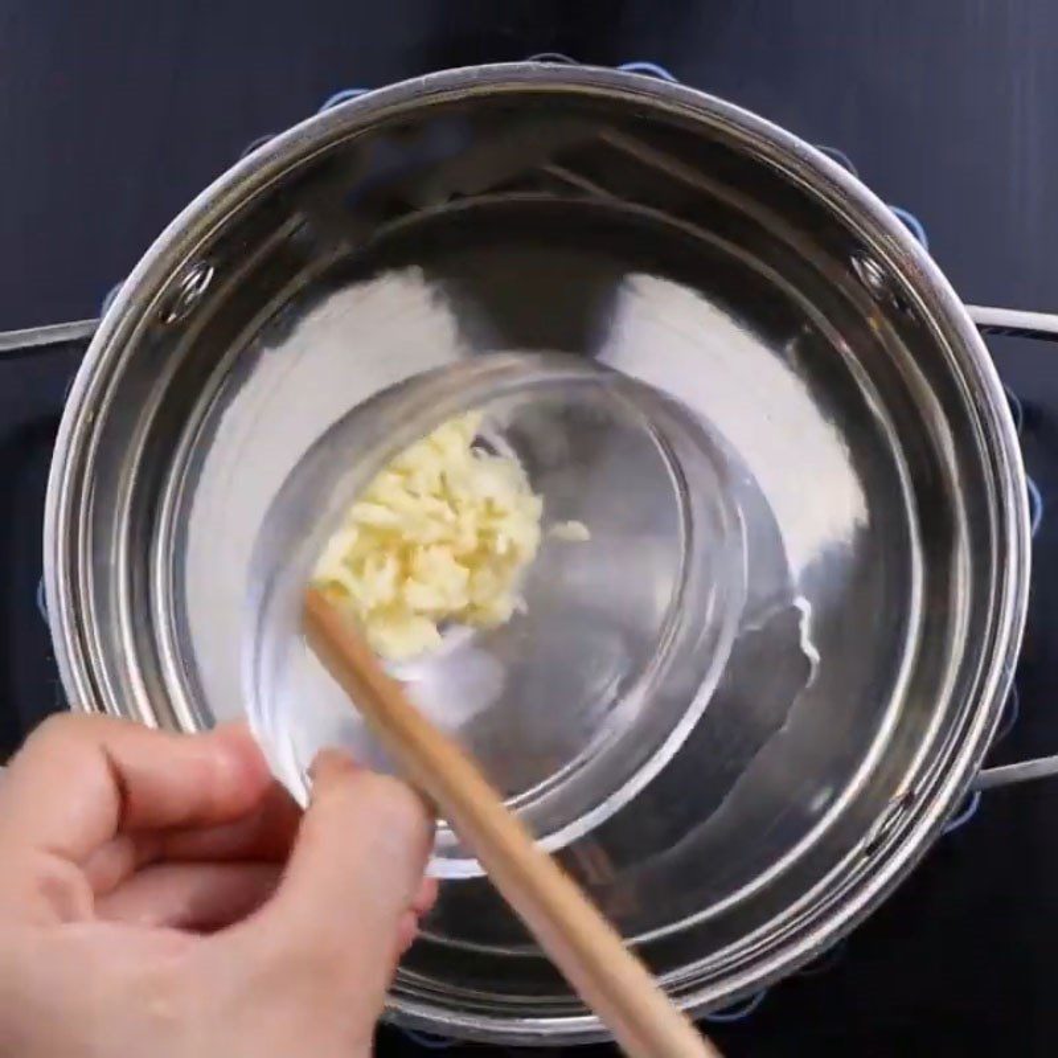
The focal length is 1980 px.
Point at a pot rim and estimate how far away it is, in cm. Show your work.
Position in the image: (778, 155)
Endpoints: (163, 234), (1003, 697)
Span in the image = √((1003 − 163)² + (697 − 234)²) = 959 px
Actual span ≈ 21.5 cm
Distance = focal length × actual span ÷ span in the image = 1980 × 21.5 ÷ 959 = 44.4 cm
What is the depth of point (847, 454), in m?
0.507
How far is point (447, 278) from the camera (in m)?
0.513
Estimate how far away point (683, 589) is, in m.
0.529
